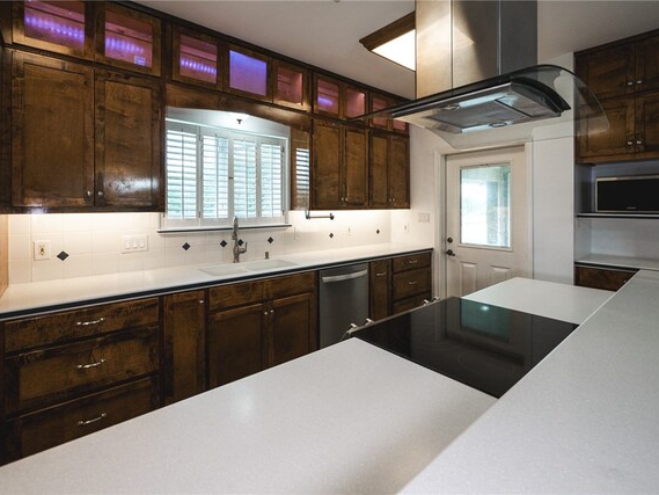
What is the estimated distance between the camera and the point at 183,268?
264cm

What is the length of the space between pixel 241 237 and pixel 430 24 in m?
2.11

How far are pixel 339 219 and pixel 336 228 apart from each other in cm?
12

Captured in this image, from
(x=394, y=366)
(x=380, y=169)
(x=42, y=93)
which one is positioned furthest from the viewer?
(x=380, y=169)

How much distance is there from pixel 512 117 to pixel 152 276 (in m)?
2.21

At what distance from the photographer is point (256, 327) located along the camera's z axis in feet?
8.16

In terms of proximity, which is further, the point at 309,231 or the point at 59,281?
the point at 309,231

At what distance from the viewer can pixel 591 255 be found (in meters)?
3.26

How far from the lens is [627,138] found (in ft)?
9.22

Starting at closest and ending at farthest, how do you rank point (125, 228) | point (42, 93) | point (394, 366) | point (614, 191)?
point (394, 366), point (42, 93), point (125, 228), point (614, 191)

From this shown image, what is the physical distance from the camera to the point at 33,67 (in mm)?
1850

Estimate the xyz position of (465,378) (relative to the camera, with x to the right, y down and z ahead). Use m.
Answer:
(0.39, 0.38, 1.03)

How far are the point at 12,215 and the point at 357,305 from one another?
2.50 metres

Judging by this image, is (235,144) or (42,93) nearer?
(42,93)

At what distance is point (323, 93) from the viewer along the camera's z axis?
3289mm

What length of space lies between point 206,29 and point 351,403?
2.67 metres

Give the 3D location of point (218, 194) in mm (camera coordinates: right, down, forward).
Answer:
(-893, -426, 2806)

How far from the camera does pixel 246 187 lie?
9.74 feet

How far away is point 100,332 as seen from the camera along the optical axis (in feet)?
5.99

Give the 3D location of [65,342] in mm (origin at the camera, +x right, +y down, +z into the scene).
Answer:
(-1324, 477, 1731)

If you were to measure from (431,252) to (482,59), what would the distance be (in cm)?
292

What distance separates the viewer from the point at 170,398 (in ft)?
6.87

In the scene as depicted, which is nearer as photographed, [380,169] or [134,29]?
[134,29]
